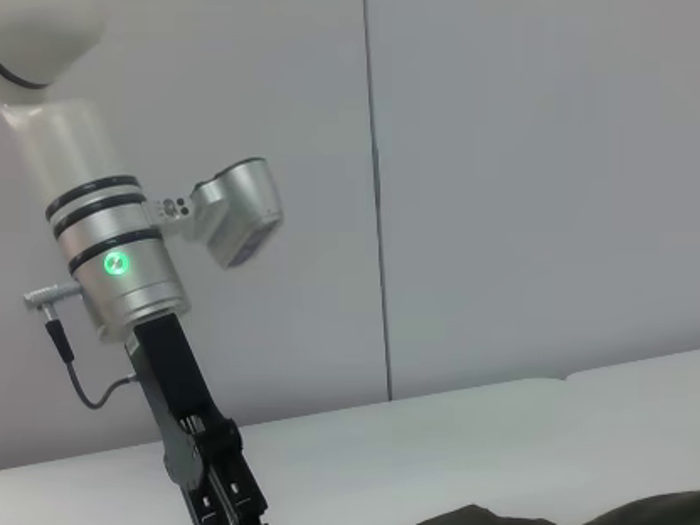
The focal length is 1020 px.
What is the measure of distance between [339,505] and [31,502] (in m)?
0.23

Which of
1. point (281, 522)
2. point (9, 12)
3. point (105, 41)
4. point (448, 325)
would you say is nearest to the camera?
point (9, 12)

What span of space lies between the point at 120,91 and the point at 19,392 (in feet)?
0.87

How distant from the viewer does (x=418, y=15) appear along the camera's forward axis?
885 mm

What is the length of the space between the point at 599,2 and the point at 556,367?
344 millimetres

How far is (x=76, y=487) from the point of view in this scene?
770mm

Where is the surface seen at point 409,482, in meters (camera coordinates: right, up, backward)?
(0.044, -0.161, -0.740)

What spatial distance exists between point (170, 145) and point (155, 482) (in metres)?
0.27

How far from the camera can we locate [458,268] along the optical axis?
0.95m

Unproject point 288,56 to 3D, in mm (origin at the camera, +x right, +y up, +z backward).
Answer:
(-51, 171, -858)

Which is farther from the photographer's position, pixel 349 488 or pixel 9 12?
pixel 349 488

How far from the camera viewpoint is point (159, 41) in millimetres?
825

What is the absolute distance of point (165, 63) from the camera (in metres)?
0.83

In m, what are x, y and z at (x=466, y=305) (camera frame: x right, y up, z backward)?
(0.111, -0.041, -0.962)

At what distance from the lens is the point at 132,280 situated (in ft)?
1.82

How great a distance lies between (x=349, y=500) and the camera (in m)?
0.71

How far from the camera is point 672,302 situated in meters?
1.03

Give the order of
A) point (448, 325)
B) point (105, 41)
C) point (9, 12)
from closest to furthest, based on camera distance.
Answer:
1. point (9, 12)
2. point (105, 41)
3. point (448, 325)

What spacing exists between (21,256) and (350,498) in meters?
0.34

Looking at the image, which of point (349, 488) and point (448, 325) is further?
point (448, 325)

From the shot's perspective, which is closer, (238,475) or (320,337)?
(238,475)

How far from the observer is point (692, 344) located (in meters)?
1.05

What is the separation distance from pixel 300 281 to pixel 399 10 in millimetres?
247
